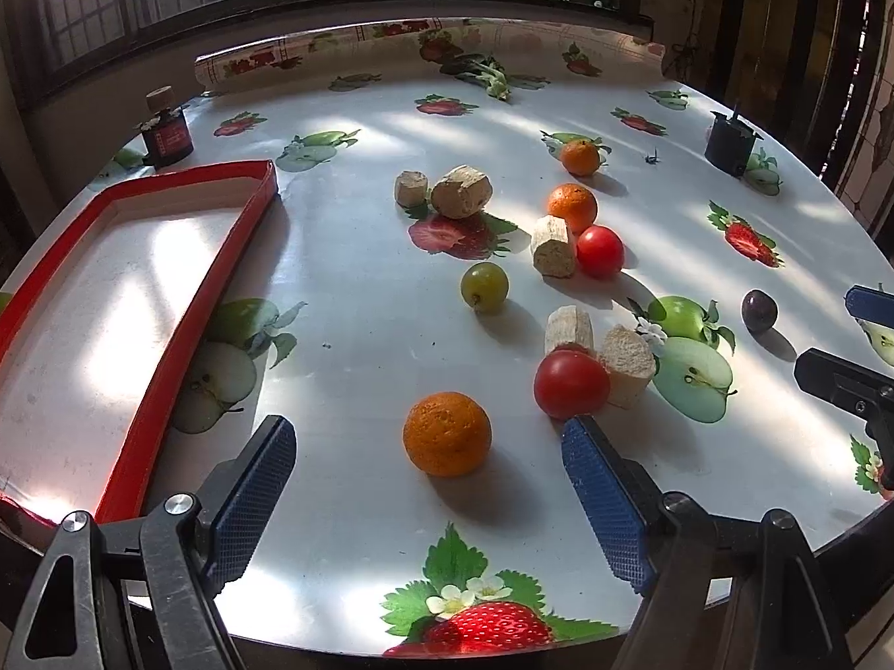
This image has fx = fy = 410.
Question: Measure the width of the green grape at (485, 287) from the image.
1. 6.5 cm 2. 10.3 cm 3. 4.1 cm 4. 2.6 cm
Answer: 4

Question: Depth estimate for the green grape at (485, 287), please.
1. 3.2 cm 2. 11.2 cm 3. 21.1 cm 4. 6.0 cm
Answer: 3

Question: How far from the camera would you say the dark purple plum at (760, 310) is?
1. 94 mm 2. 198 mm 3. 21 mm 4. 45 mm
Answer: 2

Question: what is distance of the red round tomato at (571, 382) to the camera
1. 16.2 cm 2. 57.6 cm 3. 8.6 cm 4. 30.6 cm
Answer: 1

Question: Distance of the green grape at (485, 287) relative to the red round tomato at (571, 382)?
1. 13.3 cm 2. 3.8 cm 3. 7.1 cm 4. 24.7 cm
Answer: 3

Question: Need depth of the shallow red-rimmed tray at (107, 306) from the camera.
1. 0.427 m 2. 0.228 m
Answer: 2

